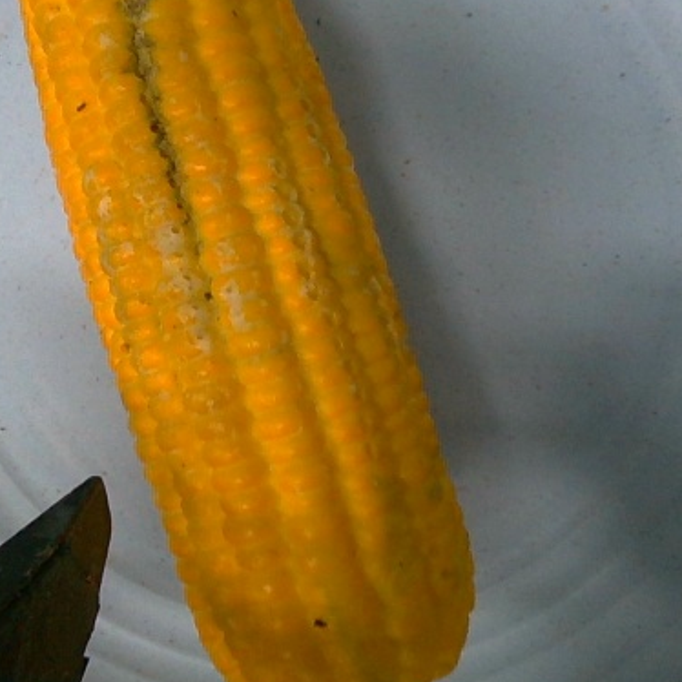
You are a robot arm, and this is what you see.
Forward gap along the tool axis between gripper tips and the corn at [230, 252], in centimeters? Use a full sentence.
For the fingertips to be even with the corn at [230, 252], the arm must advance 1.6 centimeters.
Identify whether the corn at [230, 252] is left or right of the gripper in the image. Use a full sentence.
To line up with the corn at [230, 252], the gripper must shift left.
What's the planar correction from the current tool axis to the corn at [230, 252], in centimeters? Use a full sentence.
To center the corn at [230, 252] on the tool axis, the gripper moves 2.2 centimeters left and 3.0 centimeters up.
